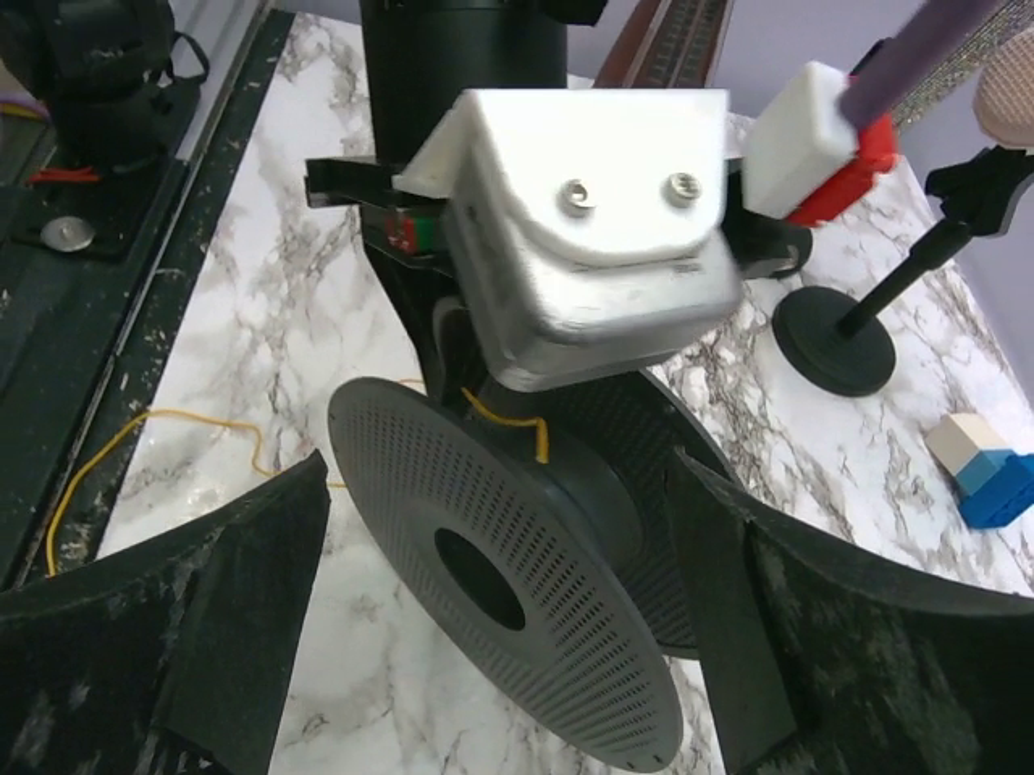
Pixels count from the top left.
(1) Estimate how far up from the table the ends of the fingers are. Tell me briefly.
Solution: To bring its tips level with the table, the hand must descend 23.4 centimeters.
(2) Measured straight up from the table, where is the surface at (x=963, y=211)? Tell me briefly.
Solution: Measured up from the table, the surface at (x=963, y=211) is at 17.6 centimeters.
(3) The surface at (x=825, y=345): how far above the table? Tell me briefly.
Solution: Measured up from the table, the surface at (x=825, y=345) is at 1.7 centimeters.
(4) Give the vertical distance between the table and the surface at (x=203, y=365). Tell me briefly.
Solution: Measured up from the table, the surface at (x=203, y=365) is at 0.0 centimeters.
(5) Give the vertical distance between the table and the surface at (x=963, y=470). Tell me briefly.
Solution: Measured up from the table, the surface at (x=963, y=470) is at 2.0 centimeters.
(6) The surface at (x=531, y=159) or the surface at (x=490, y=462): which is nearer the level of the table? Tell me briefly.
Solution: The one that's lower is the surface at (x=490, y=462).
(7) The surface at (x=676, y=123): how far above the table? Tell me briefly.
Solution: Relative to the table, the height of the surface at (x=676, y=123) is 30.8 centimeters.
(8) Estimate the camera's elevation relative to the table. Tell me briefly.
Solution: The lens's height over the table is 36.8 centimeters.
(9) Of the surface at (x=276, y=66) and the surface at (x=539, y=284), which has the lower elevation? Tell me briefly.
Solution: The one that's lower is the surface at (x=276, y=66).
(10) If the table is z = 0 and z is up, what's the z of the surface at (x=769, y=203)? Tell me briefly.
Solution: Measured up from the table, the surface at (x=769, y=203) is at 30.8 centimeters.
